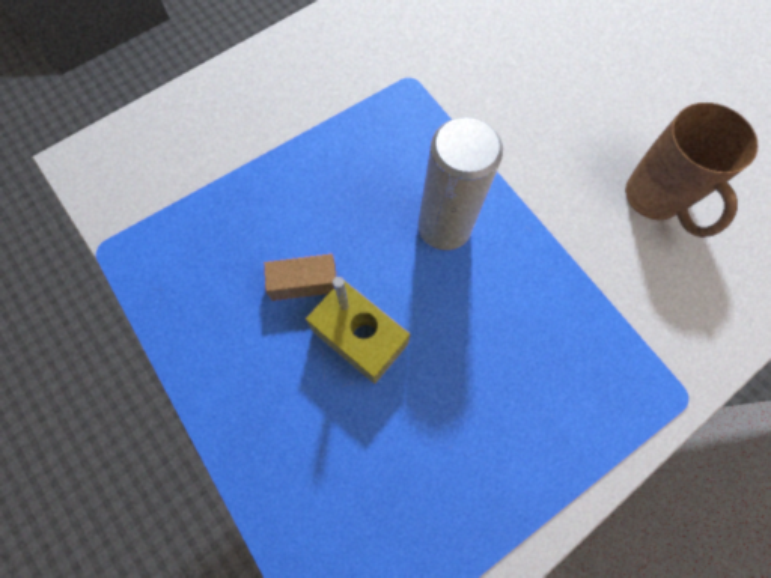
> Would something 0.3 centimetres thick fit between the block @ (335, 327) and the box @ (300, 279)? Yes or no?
Yes
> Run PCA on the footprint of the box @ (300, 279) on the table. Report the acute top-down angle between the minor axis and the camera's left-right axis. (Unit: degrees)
Roughly 80 deg
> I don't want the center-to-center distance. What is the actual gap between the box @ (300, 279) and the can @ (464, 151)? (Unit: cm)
Roughly 8.7 centimetres
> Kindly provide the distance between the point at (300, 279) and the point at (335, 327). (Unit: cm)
Roughly 6.0 centimetres
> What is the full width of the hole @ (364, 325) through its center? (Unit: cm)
Roughly 2.3 centimetres
